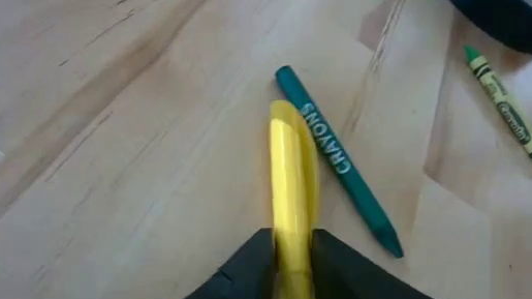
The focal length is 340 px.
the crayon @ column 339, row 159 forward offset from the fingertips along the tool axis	2 cm
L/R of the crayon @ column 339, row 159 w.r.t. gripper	right
